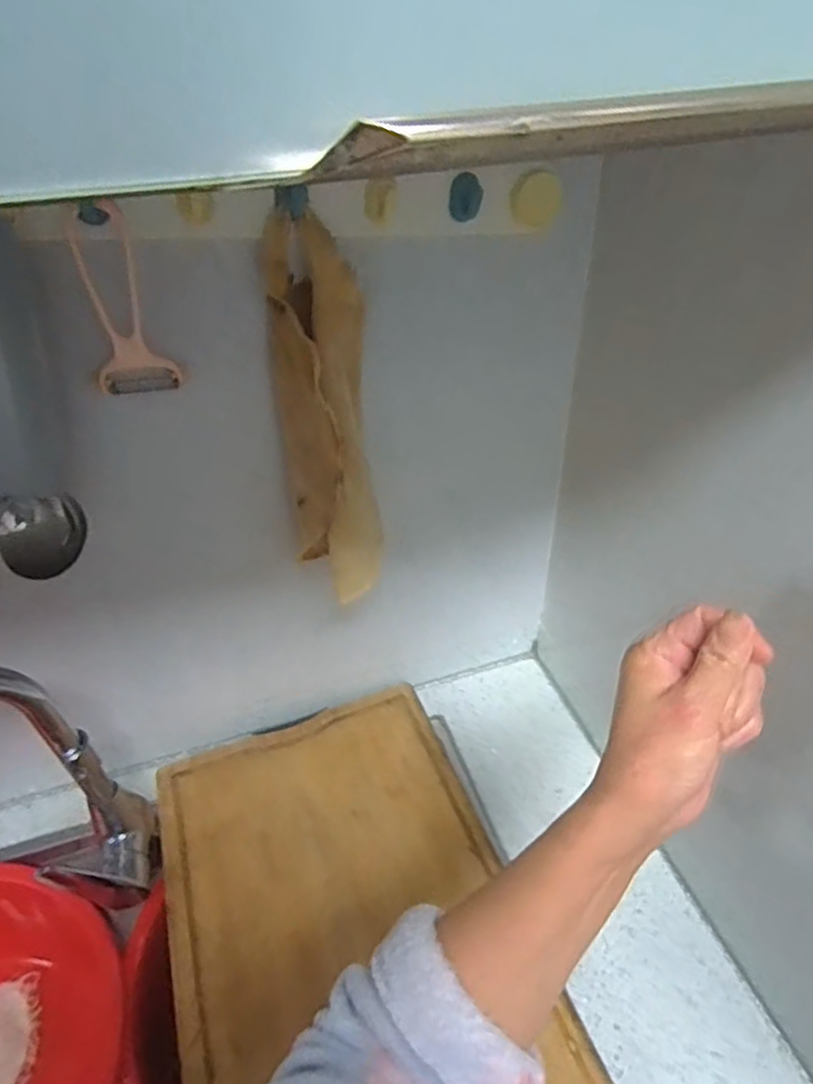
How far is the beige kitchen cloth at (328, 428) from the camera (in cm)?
50.8
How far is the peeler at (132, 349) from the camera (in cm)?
44.3
